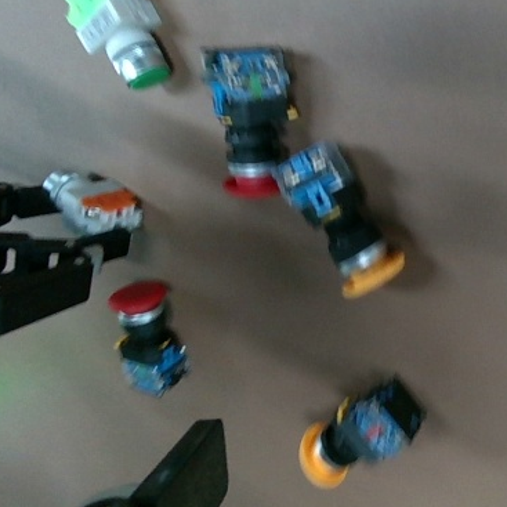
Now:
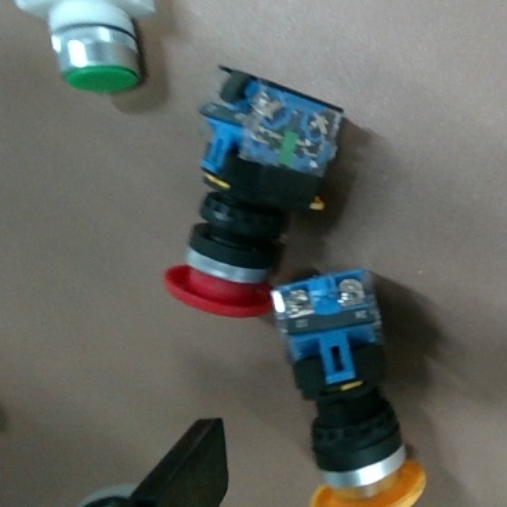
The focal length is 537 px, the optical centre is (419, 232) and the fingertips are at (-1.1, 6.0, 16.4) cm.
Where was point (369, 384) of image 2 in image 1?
[348, 209]
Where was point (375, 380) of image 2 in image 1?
[352, 206]
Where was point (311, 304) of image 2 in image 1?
[296, 172]
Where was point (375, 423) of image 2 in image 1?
[358, 228]
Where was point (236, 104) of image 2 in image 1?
[216, 69]
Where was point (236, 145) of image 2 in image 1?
[225, 96]
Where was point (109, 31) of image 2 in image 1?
[141, 47]
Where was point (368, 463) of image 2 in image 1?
[360, 250]
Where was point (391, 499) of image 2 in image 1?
[381, 267]
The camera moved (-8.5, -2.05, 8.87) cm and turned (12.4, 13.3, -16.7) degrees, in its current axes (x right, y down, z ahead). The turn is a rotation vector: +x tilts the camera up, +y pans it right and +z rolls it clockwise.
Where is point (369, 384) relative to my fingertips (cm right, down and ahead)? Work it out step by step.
Match in image 1: (348, 209)
Lens distortion: small
With the camera's turn undone = (348, 209) rotated by (-12.4, -13.3, 16.7) degrees = (208, 287)
Parallax in x = 208 - 369 = -161 px
Pixels from centre = 208 - 419 = -211 px
Depth = (focal length × move right - pixels from centre × move ahead) / parallax = (537 × (-8.5) - (-211) × 8.87) / (-161) = (-4564.5 - (-1871.57)) / (-161) = -2692.93 / (-161) = 16.7 cm
Right of the camera = (x - centre x) × depth / focal length = (369 - 419) × 16.7 / 537 = -1.6 cm
Down from the camera = (y - centre y) × depth / focal length = (384 - 232) × 16.7 / 537 = 4.7 cm
Offset = (right, down, depth) - fingertips = (-1.6, 4.7, 16.7) - (-1.1, 6.0, 16.4) = (-0.5, -1.3, 0.3) cm
If I closed now, would that point be between the fingertips? maybe
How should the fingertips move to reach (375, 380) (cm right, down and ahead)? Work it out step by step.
Match in image 1: (352, 206)
Lens distortion: small
With the camera's turn undone = (352, 206) rotated by (-12.4, -13.3, 16.7) degrees = (213, 285)
Parallax in x = 213 - 375 = -162 px
Pixels from centre = 213 - 419 = -206 px
Depth = (focal length × move right - pixels from centre × move ahead) / parallax = (537 × (-8.5) - (-206) × 8.87) / (-162) = (-4564.5 - (-1827.22)) / (-162) = -2737.28 / (-162) = 16.9 cm
Right of the camera = (x - centre x) × depth / focal length = (375 - 419) × 16.9 / 537 = -1.4 cm
Down from the camera = (y - centre y) × depth / focal length = (380 - 232) × 16.9 / 537 = 4.7 cm
Offset = (right, down, depth) - fingertips = (-1.4, 4.7, 16.9) - (-1.1, 6.0, 16.4) = (-0.3, -1.3, 0.5) cm
If I closed now, would that point be between the fingertips? maybe
